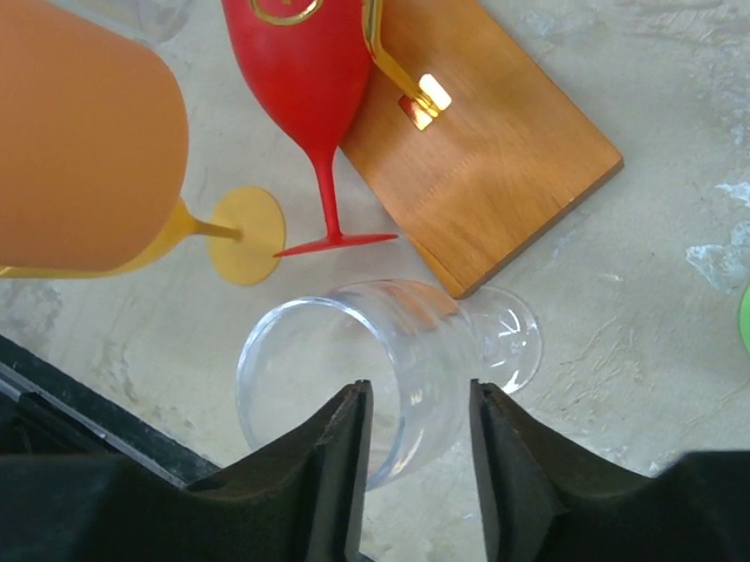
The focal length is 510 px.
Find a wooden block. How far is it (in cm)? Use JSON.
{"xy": [476, 180], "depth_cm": 29.1}
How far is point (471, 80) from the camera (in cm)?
29.3
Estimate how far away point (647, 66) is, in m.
0.276
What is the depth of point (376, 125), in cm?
31.5
